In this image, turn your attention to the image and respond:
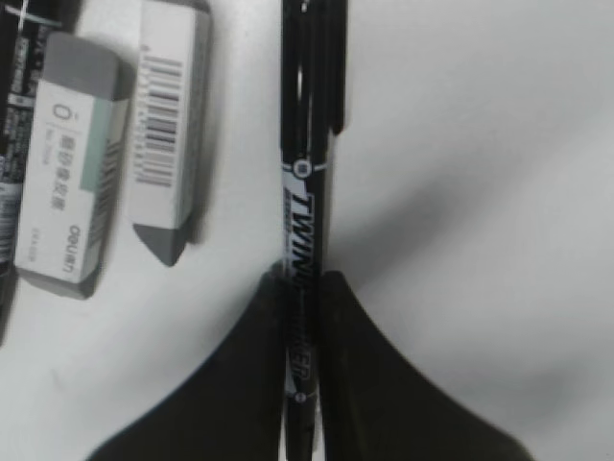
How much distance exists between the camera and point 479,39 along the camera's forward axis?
9.9cm

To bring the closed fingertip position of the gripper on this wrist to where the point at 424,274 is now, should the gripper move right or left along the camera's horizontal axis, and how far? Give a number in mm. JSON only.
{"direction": "right", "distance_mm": 30}

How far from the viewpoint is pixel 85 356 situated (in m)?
0.127

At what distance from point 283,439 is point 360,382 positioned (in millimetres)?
73

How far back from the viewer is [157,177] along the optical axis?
96 millimetres

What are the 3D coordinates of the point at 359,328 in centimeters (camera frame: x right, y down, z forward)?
(1.0, 2.2, 9.0)

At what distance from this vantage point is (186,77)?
0.295 ft

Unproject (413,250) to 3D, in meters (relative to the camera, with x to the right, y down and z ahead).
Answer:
(0.026, 0.009, 0.116)

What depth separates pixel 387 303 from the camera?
0.400ft

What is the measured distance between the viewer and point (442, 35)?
9.9 cm

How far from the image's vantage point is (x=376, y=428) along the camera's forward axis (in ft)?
0.199

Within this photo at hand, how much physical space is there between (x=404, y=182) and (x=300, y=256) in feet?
0.098

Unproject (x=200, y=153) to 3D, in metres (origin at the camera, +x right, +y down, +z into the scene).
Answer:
(-0.025, -0.014, 0.108)

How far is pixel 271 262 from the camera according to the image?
118mm

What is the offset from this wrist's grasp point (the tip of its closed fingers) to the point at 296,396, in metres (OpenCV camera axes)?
(-0.002, 0.022, 0.003)

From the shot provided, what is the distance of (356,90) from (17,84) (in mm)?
68

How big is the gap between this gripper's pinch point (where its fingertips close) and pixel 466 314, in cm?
4.2

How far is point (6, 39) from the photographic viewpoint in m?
0.090

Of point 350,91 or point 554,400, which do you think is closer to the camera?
point 350,91

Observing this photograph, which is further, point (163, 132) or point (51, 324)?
point (51, 324)

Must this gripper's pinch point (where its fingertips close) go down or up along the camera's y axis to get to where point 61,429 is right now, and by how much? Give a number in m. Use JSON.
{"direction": "down", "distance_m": 0.037}

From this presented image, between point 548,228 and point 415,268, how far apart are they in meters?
0.033
